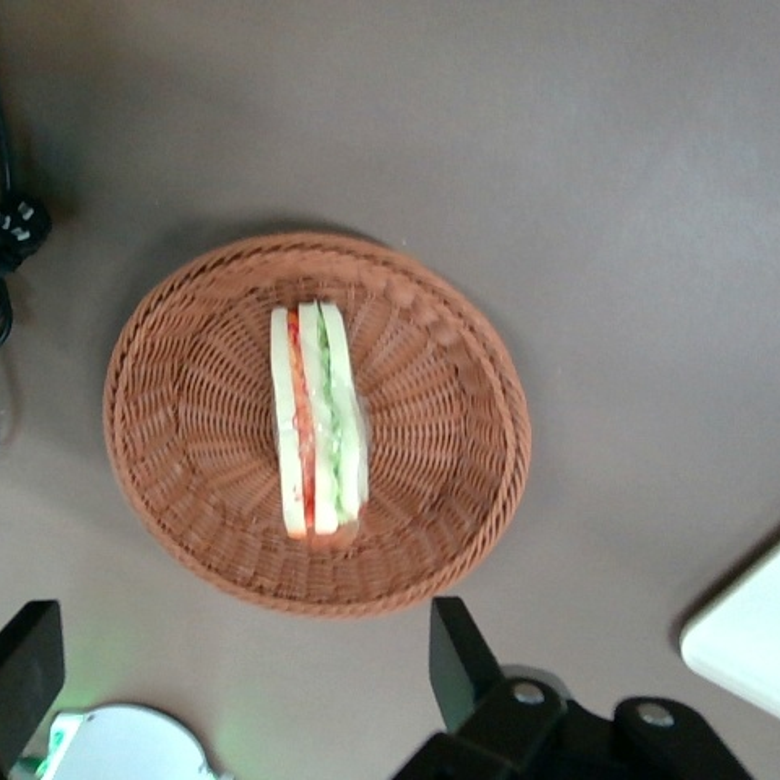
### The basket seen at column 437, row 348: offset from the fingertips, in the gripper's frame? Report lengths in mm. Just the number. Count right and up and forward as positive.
(89, 41, 278)

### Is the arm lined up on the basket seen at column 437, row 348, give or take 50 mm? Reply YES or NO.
NO

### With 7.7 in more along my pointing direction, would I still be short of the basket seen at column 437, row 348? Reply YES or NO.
YES

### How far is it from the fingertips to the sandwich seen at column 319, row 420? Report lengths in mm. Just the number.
222

